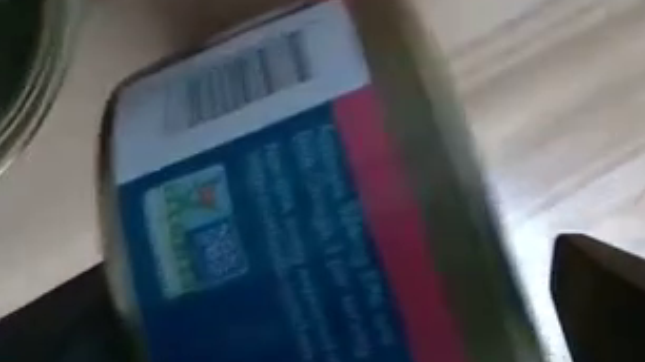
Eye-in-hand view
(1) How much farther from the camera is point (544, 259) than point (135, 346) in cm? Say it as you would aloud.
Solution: Fourteen centimetres
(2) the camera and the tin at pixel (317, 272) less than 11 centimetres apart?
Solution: Yes
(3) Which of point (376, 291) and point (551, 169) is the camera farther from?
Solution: Point (551, 169)
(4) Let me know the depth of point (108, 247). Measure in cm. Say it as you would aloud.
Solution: Eight centimetres
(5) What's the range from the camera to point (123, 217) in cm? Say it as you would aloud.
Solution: Eight centimetres
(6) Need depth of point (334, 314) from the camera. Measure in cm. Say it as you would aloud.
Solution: Seven centimetres
